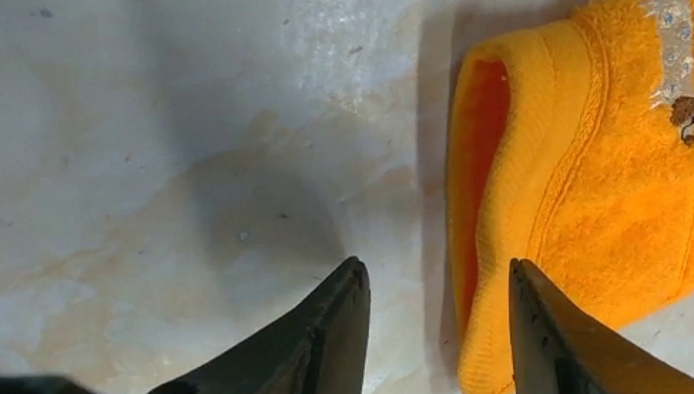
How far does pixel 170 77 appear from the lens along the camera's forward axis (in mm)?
119

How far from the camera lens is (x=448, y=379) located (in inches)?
7.62

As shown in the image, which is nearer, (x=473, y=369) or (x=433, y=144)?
(x=433, y=144)

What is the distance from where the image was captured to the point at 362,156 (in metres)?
0.144

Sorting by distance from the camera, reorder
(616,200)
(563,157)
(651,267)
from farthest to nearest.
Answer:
1. (651,267)
2. (616,200)
3. (563,157)

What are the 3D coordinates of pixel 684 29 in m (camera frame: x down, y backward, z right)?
(-0.044, -0.150, 0.089)

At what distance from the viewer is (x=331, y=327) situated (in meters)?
0.102

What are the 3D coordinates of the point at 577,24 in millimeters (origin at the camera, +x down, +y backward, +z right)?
(-40, -138, 54)

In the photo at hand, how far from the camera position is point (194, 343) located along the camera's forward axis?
0.148 m

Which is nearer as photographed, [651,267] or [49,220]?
[49,220]

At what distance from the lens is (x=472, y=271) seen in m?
0.160

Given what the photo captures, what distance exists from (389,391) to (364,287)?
64 mm

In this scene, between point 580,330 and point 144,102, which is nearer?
point 580,330

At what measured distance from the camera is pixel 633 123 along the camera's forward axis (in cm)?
15.0

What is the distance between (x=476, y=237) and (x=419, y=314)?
0.035 metres

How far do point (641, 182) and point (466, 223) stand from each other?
0.055 m

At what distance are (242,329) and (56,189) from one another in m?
0.053

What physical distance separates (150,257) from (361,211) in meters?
0.048

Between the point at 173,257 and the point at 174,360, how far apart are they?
27 mm

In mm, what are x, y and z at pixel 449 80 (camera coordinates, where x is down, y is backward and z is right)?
(-28, -144, 24)

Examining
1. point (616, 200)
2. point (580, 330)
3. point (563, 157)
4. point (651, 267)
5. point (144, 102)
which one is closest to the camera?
point (580, 330)

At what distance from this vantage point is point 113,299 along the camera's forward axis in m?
0.135

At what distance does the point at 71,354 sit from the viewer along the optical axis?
0.137m
